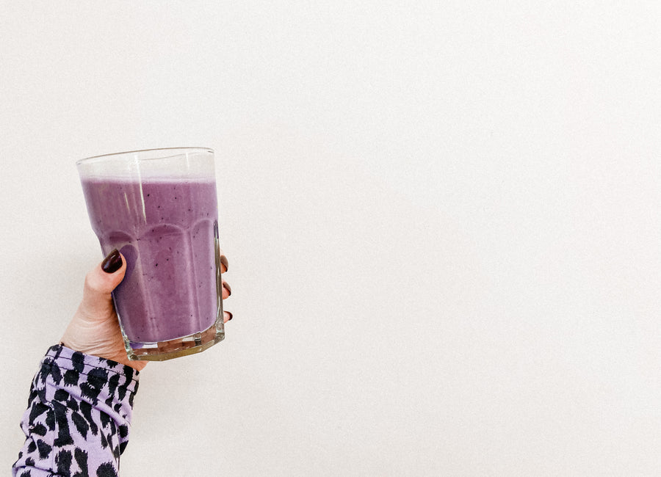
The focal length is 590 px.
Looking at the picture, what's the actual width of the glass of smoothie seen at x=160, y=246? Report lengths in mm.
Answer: 77 mm
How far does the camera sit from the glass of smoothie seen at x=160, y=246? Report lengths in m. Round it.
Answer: 0.39 m
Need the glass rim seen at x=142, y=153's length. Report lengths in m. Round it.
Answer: 0.09 m
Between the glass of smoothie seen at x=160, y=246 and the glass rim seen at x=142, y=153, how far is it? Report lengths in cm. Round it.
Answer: 6 cm
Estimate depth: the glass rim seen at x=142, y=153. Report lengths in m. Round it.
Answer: 0.38 m
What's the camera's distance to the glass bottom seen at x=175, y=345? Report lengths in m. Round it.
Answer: 0.41 m
